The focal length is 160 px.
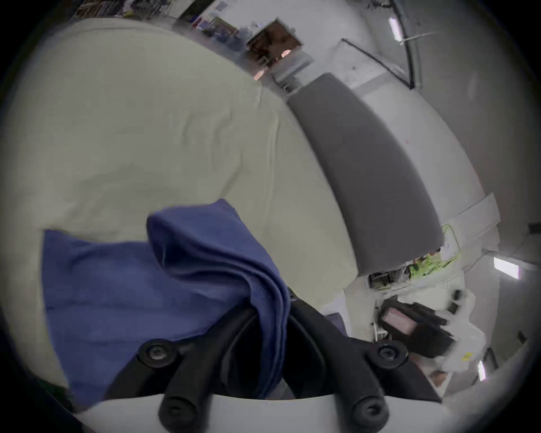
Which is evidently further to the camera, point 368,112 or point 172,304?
point 368,112

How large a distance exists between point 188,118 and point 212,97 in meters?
0.185

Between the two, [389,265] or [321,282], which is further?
[389,265]

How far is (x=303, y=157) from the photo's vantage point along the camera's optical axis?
0.777 m

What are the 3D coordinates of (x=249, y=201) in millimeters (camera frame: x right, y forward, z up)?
(-47, 344, 33)

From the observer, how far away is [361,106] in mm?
748

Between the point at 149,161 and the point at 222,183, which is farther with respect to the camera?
the point at 222,183

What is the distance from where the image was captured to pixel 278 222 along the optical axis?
0.391 metres

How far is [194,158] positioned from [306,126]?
0.998 metres

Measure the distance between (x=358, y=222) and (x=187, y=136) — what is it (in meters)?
0.801

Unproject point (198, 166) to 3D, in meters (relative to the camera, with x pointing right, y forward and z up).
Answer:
(-0.138, 0.278, 0.097)

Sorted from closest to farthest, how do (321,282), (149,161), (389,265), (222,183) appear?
1. (149,161)
2. (222,183)
3. (321,282)
4. (389,265)

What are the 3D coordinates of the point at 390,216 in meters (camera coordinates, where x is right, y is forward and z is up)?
(0.582, 0.641, 0.002)

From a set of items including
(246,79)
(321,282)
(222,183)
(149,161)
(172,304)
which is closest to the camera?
(172,304)

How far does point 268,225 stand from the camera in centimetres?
35.6

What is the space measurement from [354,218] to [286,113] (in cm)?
85.7

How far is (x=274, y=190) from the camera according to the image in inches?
17.21

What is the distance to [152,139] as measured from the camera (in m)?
0.215

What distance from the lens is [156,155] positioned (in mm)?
215

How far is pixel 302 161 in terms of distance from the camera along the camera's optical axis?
2.384 ft

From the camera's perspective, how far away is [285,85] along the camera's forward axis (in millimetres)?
5072

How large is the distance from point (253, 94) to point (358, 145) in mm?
642

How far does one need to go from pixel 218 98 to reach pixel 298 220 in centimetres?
48.2
